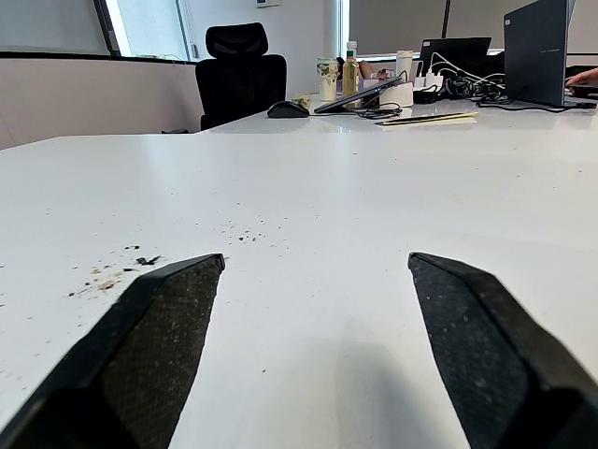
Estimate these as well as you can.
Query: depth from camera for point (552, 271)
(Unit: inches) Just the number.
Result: 6.0
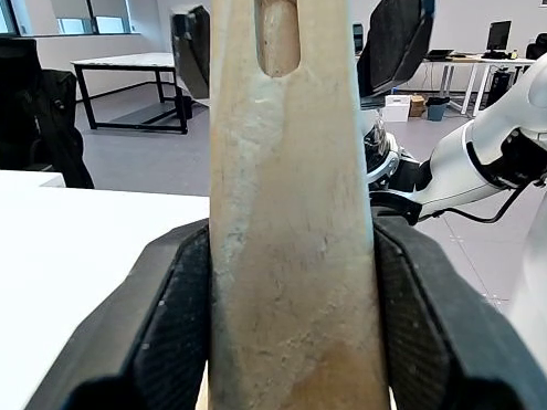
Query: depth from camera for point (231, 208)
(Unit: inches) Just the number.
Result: 3.0
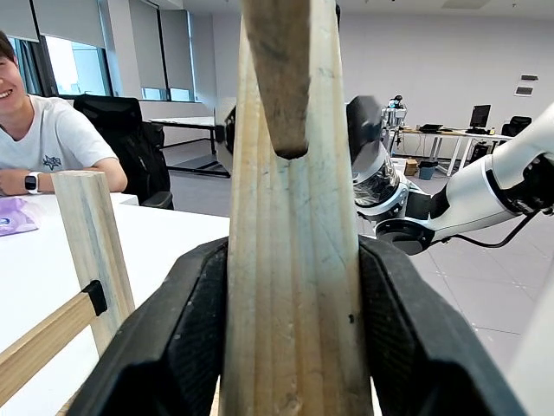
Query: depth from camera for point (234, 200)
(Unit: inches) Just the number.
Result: 3.2
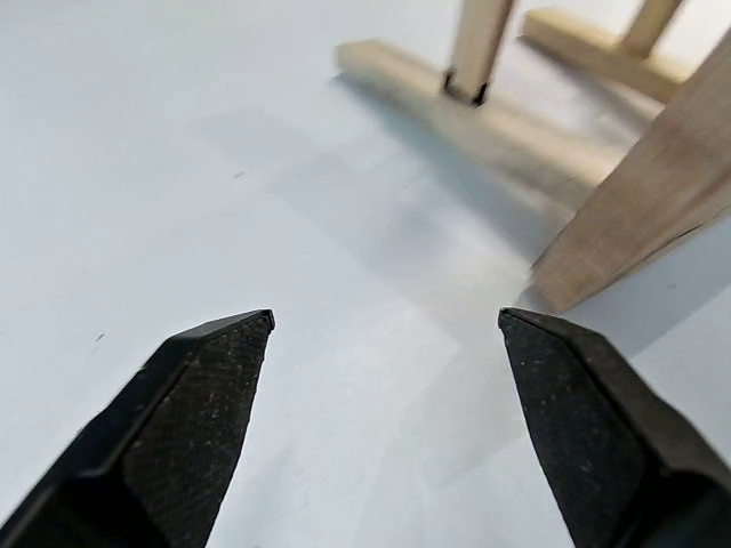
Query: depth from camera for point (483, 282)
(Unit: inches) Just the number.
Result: 6.5
